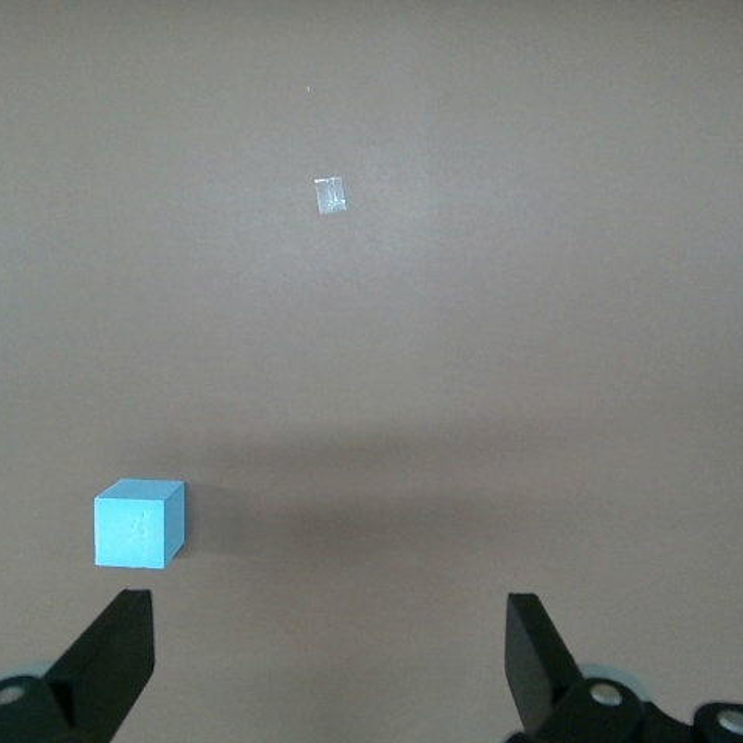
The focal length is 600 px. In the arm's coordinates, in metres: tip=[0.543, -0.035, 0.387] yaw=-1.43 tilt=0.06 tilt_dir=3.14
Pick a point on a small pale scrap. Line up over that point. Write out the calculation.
Small pale scrap: at (328, 186)
Where the gripper would land: (363, 382)
Error right in the picture ≈ -0.027 m
Error up in the picture ≈ 0.174 m
Picture right, in the arm's axes = (cos(yaw), sin(yaw)) = (cos(-1.43), sin(-1.43)) = (0.140, -0.990)
Picture up, in the arm's axes = (-sin(yaw), cos(yaw)) = (0.990, 0.140)
Move = error right × picture right + error up × picture up = -0.027 × (0.140, -0.990) + 0.174 × (0.990, 0.140) = (0.168, 0.051) m
Goal = tip + move = (0.543, -0.035) + (0.168, 0.051) = (0.711, 0.016) m
Length of the move = √(0.168² + 0.051²) = 0.176 m
Lined up before the move (within 0.02 m)? 0.176 ≥ 0.02, so no
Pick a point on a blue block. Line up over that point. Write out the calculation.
Blue block: at (140, 514)
Where the gripper would land: (363, 382)
Error right in the picture ≈ -0.190 m
Error up in the picture ≈ -0.101 m
Picture right, in the arm's axes = (cos(yaw), sin(yaw)) = (cos(-1.43), sin(-1.43)) = (0.140, -0.990)
Picture up, in the arm's axes = (-sin(yaw), cos(yaw)) = (0.990, 0.140)
Move = error right × picture right + error up × picture up = -0.190 × (0.140, -0.990) + (-0.101) × (0.990, 0.140) = (-0.127, 0.174) m
Goal = tip + move = (0.543, -0.035) + (-0.127, 0.174) = (0.416, 0.139) m
Length of the move = √((-0.127)² + 0.174²) = 0.215 m
Lined up before the move (within 0.02 m)? 0.215 ≥ 0.02, so no
